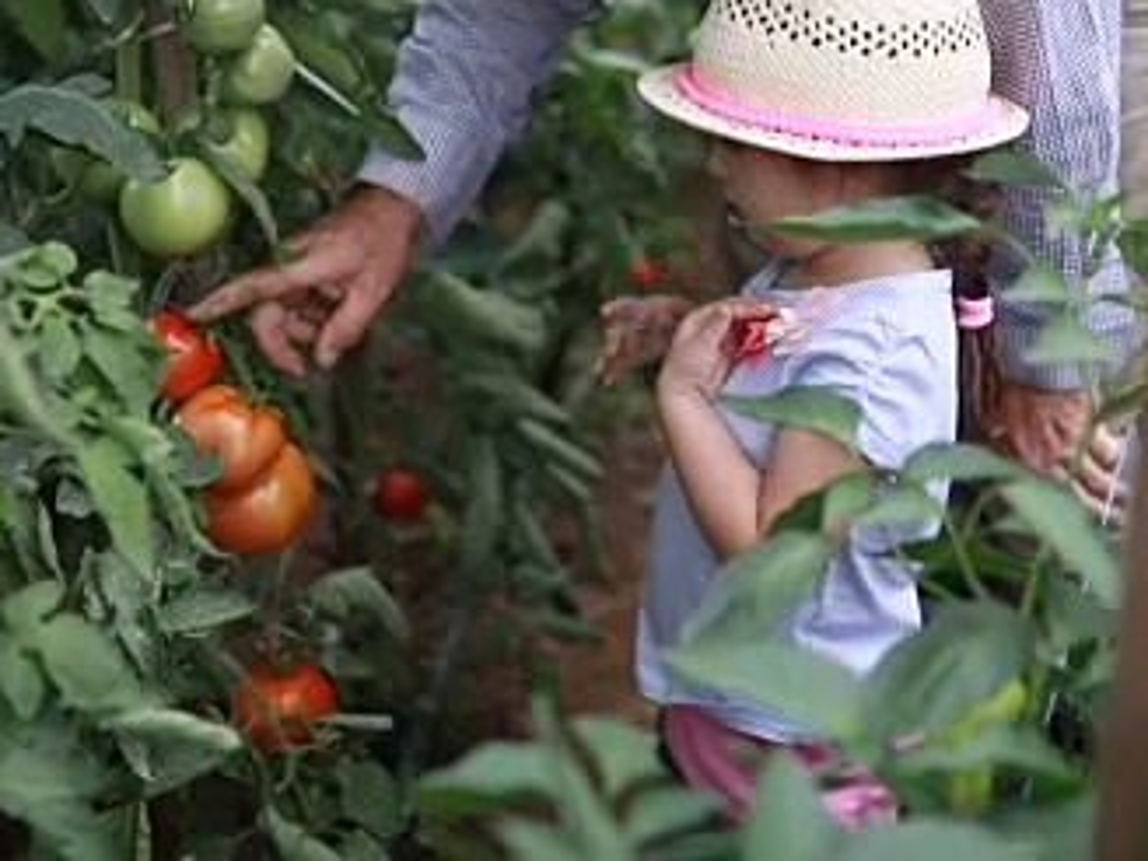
<question>The spot at [208, 26] — depth (m)?</question>
<answer>It's 2.99 meters away.</answer>
<question>Depth reading at the cluster of tomatoes at [246, 512] (m)?</question>
<answer>Roughly 2.98 meters from the viewpoint.</answer>
<question>Determine the distance from the cluster of tomatoes at [246, 512] to the spot at [201, 138]. Answer in m.</question>
<answer>That's roughly 0.28 meters.</answer>
